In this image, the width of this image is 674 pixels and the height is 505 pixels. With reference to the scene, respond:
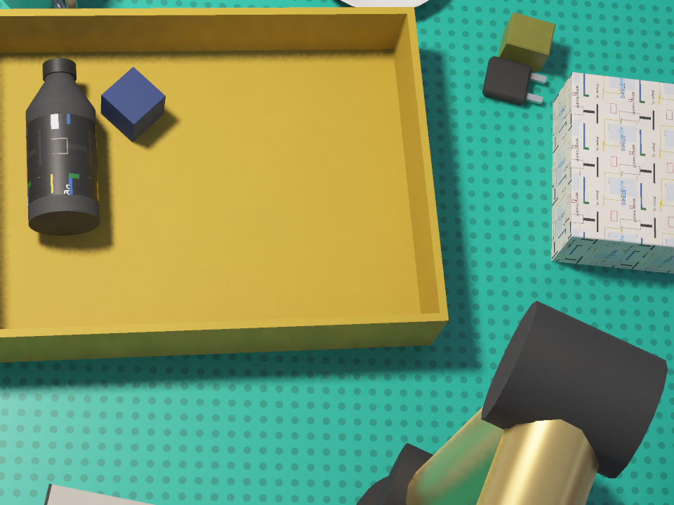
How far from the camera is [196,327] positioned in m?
1.380

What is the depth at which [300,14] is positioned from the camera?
4.899 ft

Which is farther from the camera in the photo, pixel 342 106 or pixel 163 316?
pixel 342 106

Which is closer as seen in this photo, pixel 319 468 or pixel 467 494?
pixel 467 494

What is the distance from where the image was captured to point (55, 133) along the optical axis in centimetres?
143.2

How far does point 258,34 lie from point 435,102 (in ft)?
0.592

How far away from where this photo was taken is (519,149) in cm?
156.4

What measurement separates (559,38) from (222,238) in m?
0.394

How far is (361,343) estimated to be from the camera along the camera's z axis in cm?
146.0

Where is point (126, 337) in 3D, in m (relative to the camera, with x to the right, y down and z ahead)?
(-0.176, 0.071, 1.384)

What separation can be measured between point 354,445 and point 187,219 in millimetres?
252

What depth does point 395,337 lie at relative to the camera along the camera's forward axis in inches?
57.11

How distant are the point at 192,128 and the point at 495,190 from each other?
0.287 m

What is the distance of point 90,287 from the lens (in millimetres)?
1454

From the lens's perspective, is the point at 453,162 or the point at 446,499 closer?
the point at 446,499

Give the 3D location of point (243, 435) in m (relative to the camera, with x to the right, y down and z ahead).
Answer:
(-0.081, 0.158, 1.433)

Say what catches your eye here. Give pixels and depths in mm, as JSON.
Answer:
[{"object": "bottle", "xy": [62, 155], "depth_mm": 1425}, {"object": "cube", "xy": [133, 104], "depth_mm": 1474}]

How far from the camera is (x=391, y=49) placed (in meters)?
1.576
